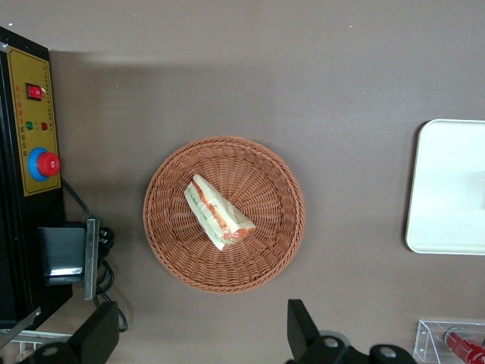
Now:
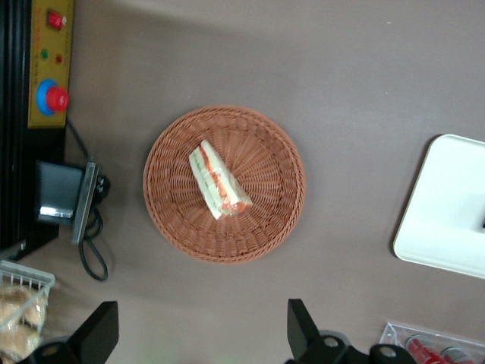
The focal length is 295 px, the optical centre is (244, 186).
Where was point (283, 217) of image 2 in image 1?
[288, 234]
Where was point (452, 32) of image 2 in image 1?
[413, 22]
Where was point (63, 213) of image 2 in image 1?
[73, 272]
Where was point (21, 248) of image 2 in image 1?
[37, 315]
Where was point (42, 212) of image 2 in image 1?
[52, 276]
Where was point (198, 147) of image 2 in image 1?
[191, 182]
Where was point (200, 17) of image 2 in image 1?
[170, 59]
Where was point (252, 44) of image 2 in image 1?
[223, 73]
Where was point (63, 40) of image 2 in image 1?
[45, 109]
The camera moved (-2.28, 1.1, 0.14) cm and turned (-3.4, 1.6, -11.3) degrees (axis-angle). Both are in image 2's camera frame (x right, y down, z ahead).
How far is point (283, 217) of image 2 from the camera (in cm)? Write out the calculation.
Match in image 1: (288, 234)
Lens distortion: small
With the camera's turn undone = (288, 234) rotated by (3.4, -1.6, 11.3) degrees = (271, 223)
Parallax in x = 271 - 283 = -12 px
Pixels from centre = 271 - 244 = 27 px
Depth = (focal length * move right - pixels from centre * move ahead) / parallax = (295 * (-2.28) - 27 * 0.14) / (-12) = (-672.6 - 3.78) / (-12) = -676.38 / (-12) = 56.4 cm
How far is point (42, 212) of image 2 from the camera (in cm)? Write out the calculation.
Match in image 1: (52, 276)
Lens distortion: small
With the camera's turn undone = (52, 276) rotated by (3.4, -1.6, 11.3) degrees = (30, 219)
Parallax in x = 30 - 42 = -12 px
Pixels from centre = 30 - 244 = -214 px
Depth = (focal length * move right - pixels from centre * move ahead) / parallax = (295 * (-2.28) - (-214) * 0.14) / (-12) = (-672.6 - (-29.96)) / (-12) = -642.64 / (-12) = 53.6 cm
